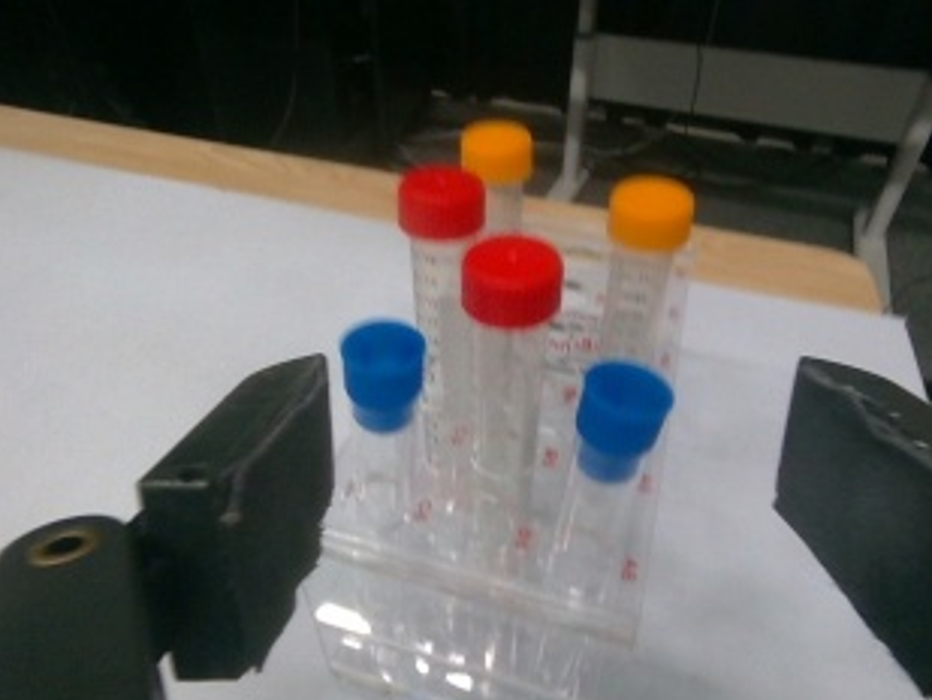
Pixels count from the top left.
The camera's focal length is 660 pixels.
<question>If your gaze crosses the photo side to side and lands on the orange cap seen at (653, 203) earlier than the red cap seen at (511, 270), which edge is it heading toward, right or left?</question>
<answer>left</answer>
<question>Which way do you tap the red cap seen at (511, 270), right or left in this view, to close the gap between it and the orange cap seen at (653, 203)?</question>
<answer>right</answer>
